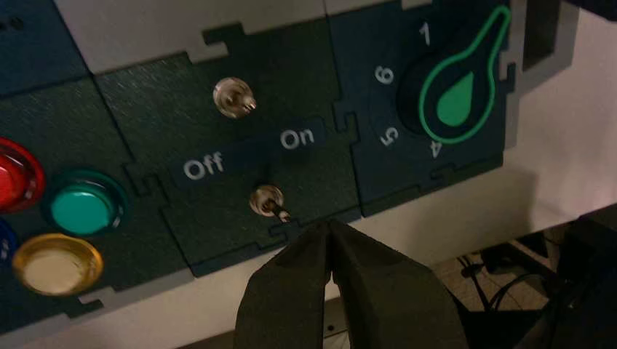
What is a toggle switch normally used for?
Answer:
Turning something on or off
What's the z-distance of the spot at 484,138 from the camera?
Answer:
~19.0cm.
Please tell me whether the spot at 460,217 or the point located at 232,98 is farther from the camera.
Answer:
The spot at 460,217.
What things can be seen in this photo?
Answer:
Dark panels, toggle switches, colored buttons, a numbered dial, gripper fingers, cables
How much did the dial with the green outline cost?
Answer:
I can't tell its price from the photo.
